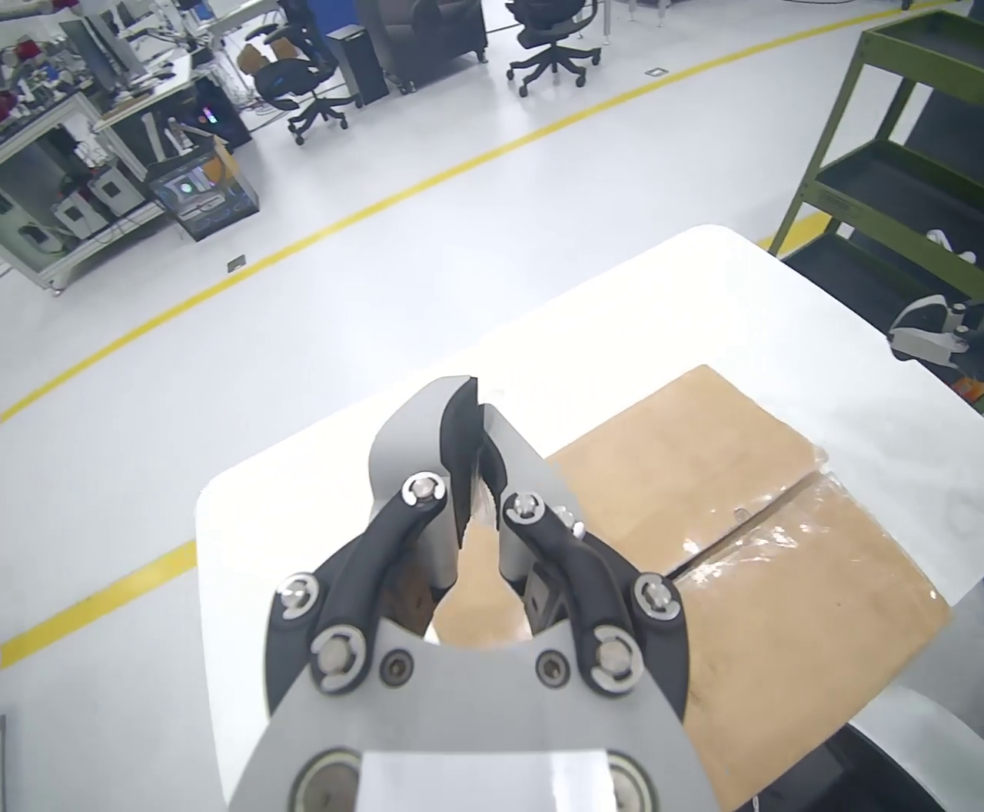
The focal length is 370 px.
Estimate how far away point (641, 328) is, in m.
0.551
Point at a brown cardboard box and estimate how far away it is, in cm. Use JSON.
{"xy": [804, 607], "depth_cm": 22.5}
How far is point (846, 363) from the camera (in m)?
0.464
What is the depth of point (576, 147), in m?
1.977
